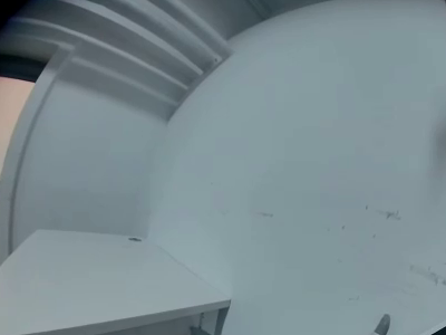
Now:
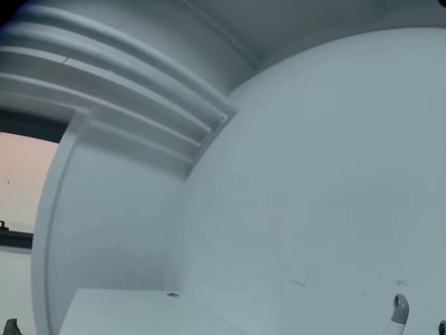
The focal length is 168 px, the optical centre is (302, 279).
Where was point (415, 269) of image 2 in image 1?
[410, 201]
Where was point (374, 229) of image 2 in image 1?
[363, 153]
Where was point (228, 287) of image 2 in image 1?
[190, 227]
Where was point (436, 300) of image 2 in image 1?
[434, 243]
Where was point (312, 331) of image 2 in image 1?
[275, 273]
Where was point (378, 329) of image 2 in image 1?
[357, 273]
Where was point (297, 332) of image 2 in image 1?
[257, 274]
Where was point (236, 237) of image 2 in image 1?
[206, 170]
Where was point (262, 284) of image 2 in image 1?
[225, 219]
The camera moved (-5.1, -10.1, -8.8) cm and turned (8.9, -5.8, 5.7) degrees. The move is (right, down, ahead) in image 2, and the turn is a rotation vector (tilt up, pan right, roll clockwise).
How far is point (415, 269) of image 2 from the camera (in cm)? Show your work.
Same point in image 1: (410, 201)
Lens distortion: too large to triangulate
Depth ≈ 35.5 cm
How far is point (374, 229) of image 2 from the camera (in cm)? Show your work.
Same point in image 1: (363, 153)
Lens distortion: too large to triangulate
Depth ≈ 40.9 cm
